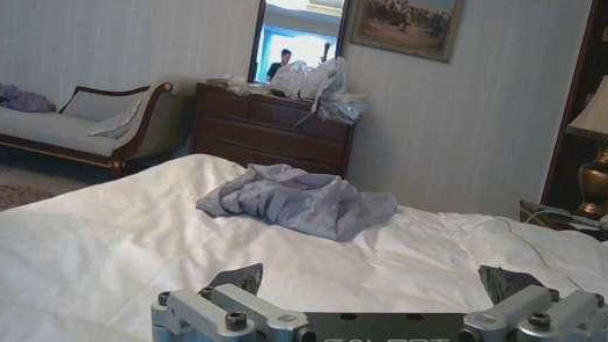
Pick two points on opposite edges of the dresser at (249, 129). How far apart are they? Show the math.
True size ≈ 112.9 cm
Edges: (194, 119), (349, 147)
Apparent size = √((349 − 194)² + (147 − 119)²) = 158 px
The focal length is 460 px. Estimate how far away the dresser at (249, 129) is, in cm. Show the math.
Depth = focal length × true size ÷ apparent size = 460 × 112.9 ÷ 158 = 328.7 cm
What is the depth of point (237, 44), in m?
3.661
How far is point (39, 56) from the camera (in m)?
3.770
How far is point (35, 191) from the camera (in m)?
2.879
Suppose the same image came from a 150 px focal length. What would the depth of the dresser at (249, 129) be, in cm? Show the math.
Depth = focal length × true size ÷ apparent size = 150 × 112.9 ÷ 158 = 107.2 cm
